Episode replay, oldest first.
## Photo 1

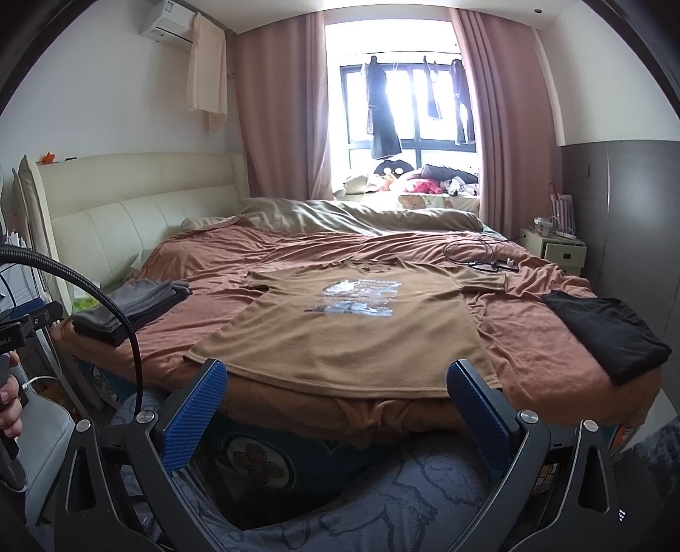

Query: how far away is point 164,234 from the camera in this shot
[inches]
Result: 43.4 in
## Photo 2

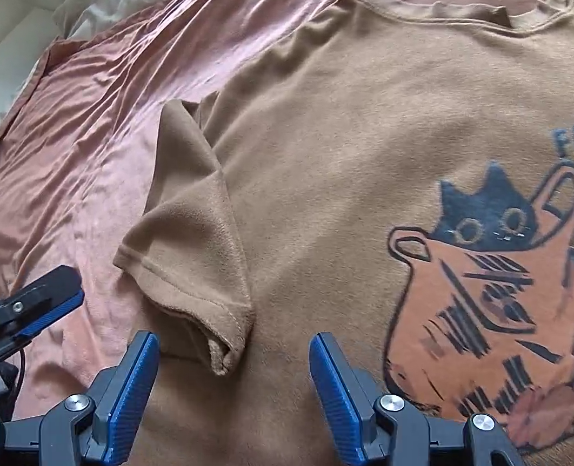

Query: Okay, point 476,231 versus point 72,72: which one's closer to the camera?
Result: point 476,231
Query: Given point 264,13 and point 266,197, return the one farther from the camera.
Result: point 264,13
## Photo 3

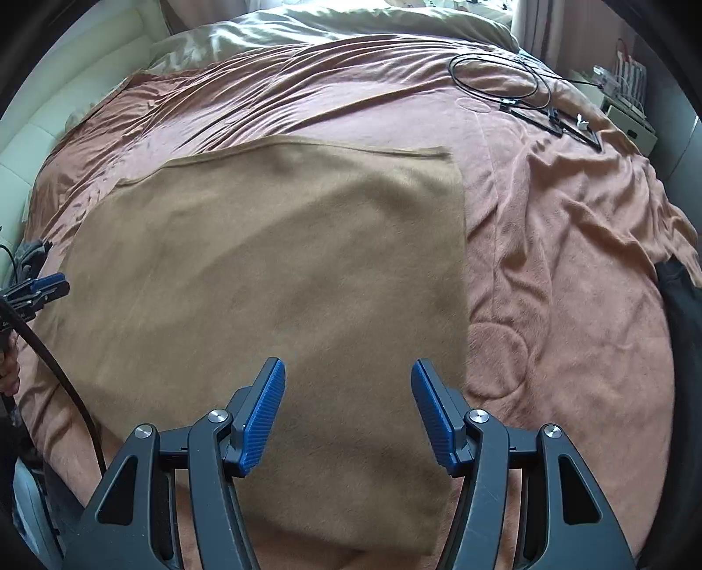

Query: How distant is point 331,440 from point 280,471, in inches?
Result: 1.5 in
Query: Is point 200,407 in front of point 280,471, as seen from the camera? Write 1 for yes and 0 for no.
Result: 0
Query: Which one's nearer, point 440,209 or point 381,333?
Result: point 381,333
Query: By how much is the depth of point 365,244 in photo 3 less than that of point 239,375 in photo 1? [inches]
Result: 4.1 in
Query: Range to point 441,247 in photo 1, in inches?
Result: 35.6 in
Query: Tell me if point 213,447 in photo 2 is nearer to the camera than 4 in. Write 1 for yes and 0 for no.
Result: 0
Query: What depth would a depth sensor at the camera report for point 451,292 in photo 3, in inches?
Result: 6.7 in
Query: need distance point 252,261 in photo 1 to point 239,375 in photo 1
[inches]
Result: 25.8 in
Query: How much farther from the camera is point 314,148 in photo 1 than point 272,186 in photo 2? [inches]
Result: 58.1 in
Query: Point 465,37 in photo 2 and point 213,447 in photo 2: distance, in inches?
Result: 10.1 in
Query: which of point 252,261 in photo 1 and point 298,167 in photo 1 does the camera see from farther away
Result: point 298,167 in photo 1
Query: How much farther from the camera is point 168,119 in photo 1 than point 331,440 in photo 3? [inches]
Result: 36.9 in
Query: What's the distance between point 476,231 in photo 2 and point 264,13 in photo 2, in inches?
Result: 11.6 in
